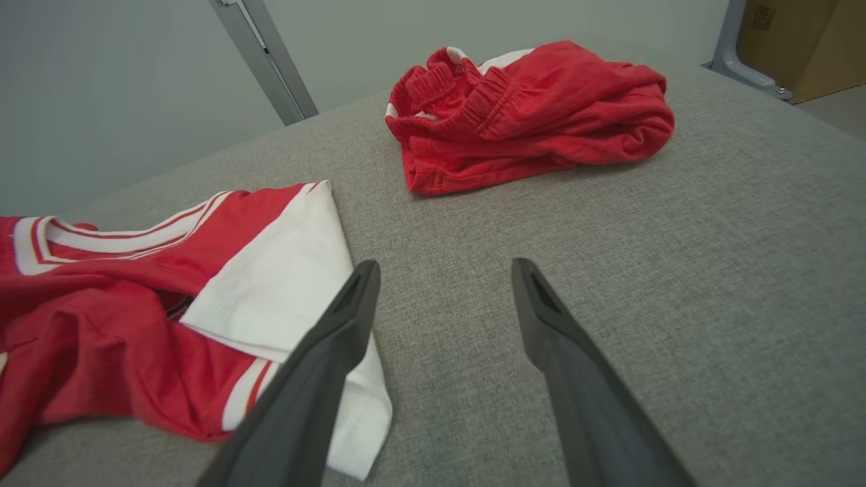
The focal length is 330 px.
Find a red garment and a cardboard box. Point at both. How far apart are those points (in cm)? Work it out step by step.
Red garment: at (500, 122), depth ≈ 17.1 cm
Cardboard box: at (801, 44), depth ≈ 64.1 cm
Offset across the image ≈ 80.8 cm
Depth offset = 64.1 − 17.1 = 47.0 cm
Total distance = √(offset across the image² + depth offset²) = √(80.8² + 47.0²) = 93.5 cm
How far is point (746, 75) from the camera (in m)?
0.746
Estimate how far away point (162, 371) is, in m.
0.132
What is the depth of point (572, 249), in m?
0.159
